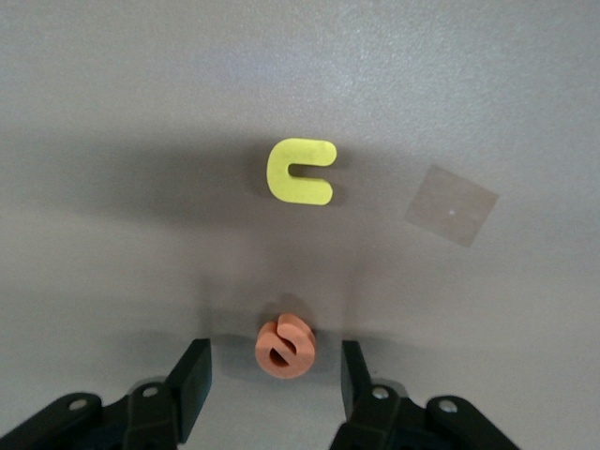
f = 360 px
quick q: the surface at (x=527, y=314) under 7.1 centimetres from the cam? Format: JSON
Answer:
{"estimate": false}
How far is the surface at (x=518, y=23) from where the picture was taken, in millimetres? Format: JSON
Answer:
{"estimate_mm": 123}
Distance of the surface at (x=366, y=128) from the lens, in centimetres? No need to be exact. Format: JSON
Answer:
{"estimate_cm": 13}
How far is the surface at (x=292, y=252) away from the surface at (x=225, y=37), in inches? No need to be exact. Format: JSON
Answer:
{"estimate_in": 3}
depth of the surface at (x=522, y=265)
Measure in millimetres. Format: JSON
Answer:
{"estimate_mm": 147}
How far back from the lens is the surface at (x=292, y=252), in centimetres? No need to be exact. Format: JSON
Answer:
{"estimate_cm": 15}
